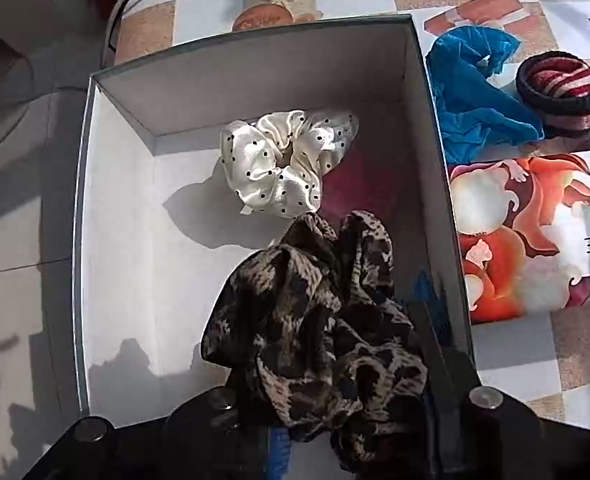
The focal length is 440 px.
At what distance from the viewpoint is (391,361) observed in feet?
0.285

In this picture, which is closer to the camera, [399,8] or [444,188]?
[444,188]

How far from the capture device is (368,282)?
9.9 centimetres

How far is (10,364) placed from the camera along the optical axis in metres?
0.986

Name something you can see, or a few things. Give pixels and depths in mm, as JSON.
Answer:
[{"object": "cream polka-dot scrunchie", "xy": [280, 159], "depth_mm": 273}, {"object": "white box", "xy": [261, 52], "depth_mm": 251}, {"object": "leopard-print scrunchie", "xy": [322, 324], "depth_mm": 89}]

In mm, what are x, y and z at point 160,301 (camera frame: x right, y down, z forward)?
(-101, 47, 317)

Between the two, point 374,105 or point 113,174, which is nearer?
point 113,174

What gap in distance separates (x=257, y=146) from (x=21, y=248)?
3.457 ft

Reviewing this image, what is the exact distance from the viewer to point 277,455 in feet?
0.261

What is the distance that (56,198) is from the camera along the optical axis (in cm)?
101.7

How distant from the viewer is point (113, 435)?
3.05 inches

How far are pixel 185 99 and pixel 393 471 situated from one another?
27.5 centimetres

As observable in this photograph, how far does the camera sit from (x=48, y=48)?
3.668 ft

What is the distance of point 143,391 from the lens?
0.920ft

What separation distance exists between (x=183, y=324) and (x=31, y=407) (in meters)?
0.981

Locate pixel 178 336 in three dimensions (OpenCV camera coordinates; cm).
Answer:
(-8.6, 7.1, 31.0)

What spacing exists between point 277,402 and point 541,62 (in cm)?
28.5

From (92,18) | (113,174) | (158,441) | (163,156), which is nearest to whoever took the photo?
(158,441)
